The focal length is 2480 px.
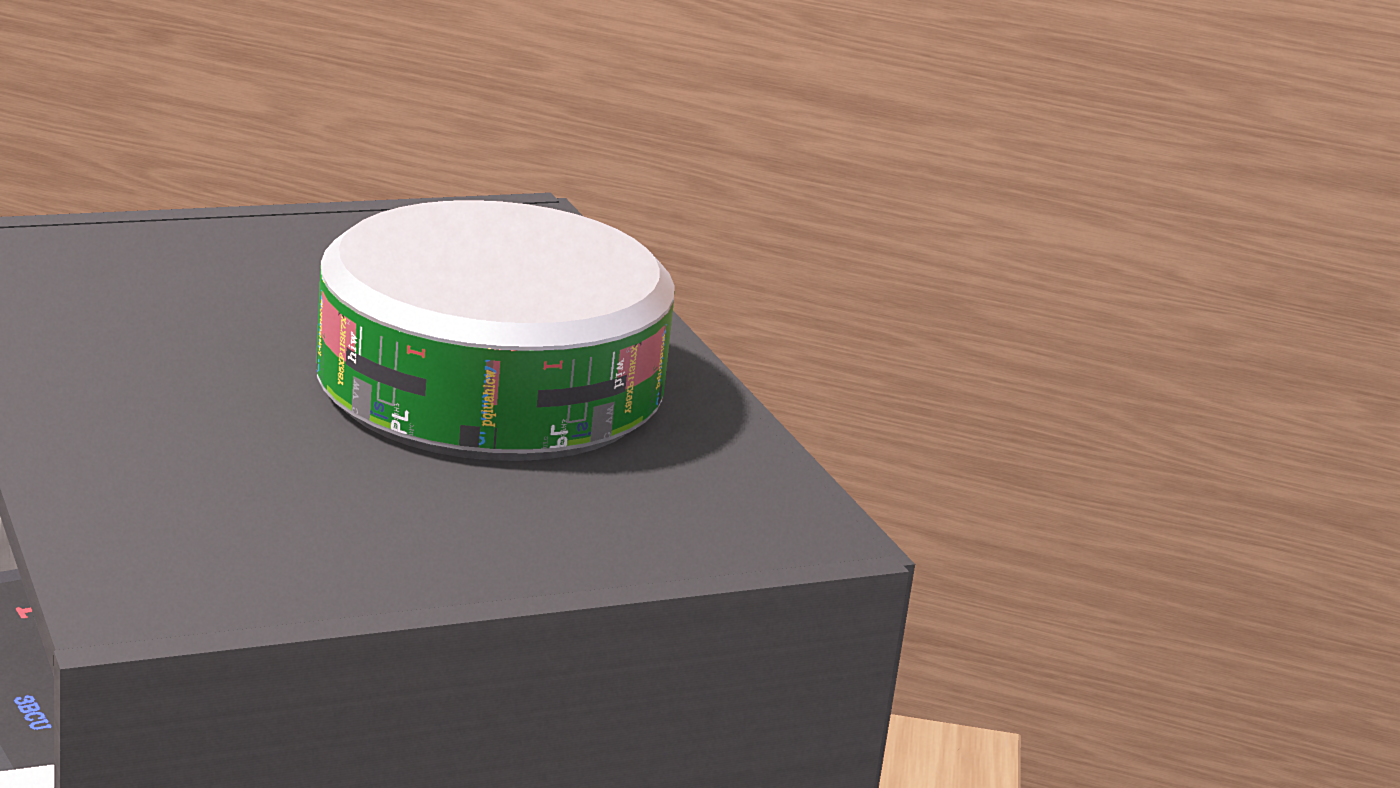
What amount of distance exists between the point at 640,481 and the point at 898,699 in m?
2.192

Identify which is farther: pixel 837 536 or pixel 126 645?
pixel 837 536

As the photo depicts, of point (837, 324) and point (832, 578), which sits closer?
point (832, 578)

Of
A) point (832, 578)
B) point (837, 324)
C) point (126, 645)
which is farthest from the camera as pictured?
point (837, 324)

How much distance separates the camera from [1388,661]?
2544mm

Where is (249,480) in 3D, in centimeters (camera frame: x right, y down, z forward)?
(-10.1, 1.9, 55.5)

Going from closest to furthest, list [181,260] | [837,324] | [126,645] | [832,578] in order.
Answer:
[126,645], [832,578], [181,260], [837,324]

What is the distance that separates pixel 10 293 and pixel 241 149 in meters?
2.121

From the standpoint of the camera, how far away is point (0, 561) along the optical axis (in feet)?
2.290

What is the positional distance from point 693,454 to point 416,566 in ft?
0.292

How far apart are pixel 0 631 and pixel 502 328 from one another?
0.499 feet

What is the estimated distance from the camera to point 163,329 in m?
0.623

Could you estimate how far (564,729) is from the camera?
529mm

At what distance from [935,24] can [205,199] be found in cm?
85.4

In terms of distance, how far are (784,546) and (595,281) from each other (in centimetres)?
8.3

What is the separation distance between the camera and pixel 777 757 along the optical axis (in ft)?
1.825

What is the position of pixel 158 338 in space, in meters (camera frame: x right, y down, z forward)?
(-0.135, -0.014, 0.618)

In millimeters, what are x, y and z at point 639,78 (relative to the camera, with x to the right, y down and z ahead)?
(-62, -323, 2546)

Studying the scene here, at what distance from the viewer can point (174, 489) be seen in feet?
1.795

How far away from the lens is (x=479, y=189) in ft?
8.687

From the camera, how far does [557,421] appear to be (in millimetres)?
572

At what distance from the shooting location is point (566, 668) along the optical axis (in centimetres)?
52.3

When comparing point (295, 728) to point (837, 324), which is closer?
point (295, 728)
